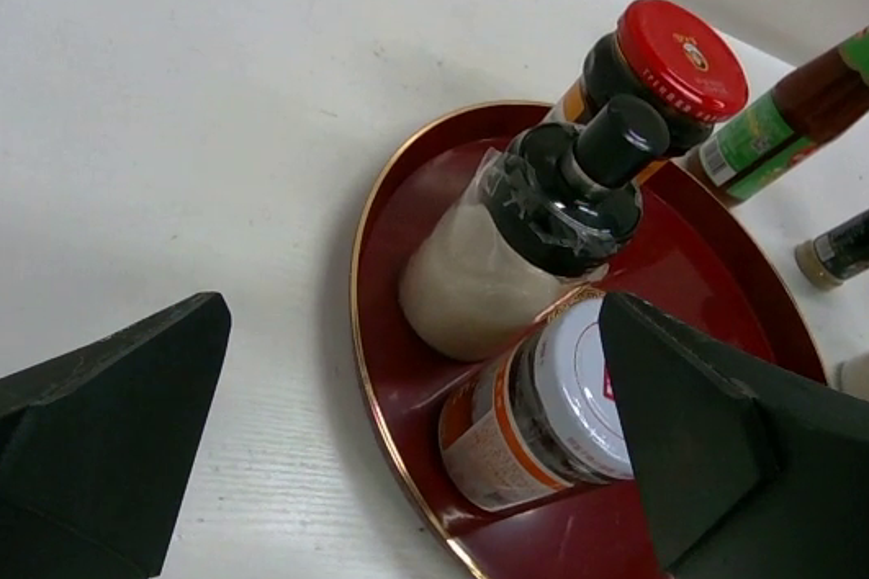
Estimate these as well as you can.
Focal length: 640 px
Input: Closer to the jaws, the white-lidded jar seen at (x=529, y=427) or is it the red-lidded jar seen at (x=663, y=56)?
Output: The white-lidded jar.
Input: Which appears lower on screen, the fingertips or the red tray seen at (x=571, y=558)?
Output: The red tray seen at (x=571, y=558).
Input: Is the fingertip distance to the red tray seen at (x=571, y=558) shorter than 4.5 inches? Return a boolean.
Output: False
